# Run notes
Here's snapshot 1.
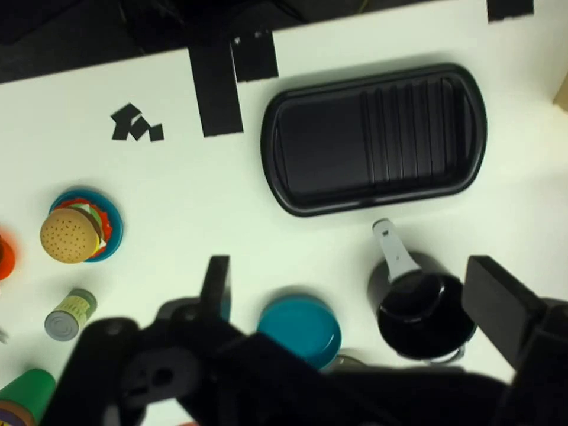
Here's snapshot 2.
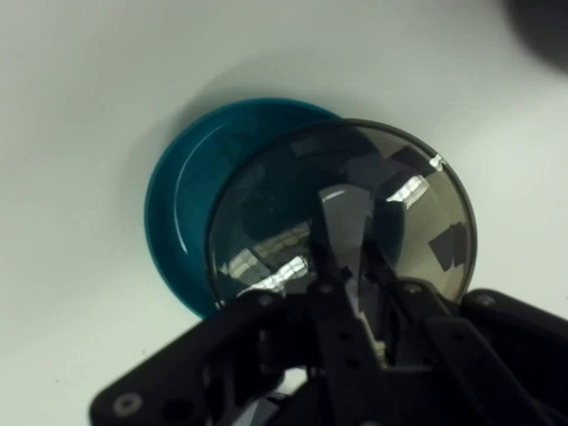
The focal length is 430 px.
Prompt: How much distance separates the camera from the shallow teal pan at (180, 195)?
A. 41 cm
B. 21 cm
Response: B

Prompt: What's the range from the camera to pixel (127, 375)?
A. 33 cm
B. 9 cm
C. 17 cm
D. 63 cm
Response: B

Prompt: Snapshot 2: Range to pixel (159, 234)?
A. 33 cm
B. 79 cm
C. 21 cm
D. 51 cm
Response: C

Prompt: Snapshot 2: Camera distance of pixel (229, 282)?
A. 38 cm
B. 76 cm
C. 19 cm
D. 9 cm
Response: C

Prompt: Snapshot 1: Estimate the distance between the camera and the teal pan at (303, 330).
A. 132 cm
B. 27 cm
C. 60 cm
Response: C

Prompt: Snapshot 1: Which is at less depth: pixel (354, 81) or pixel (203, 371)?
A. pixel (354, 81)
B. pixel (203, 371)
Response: B

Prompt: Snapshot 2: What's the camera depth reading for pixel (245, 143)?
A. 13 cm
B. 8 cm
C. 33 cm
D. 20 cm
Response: D

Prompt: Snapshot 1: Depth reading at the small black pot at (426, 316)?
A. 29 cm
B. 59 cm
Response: B

